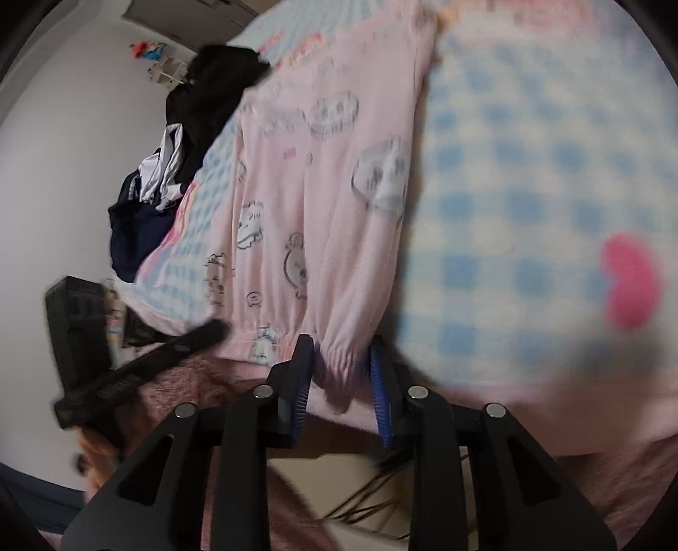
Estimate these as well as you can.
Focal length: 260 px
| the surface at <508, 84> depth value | 9 cm. |
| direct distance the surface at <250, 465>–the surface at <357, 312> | 8 cm. |
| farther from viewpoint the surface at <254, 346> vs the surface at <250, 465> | The surface at <254, 346>. |
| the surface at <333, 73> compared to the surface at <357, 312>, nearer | The surface at <357, 312>. |
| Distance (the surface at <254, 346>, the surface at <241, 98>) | 42 cm. |
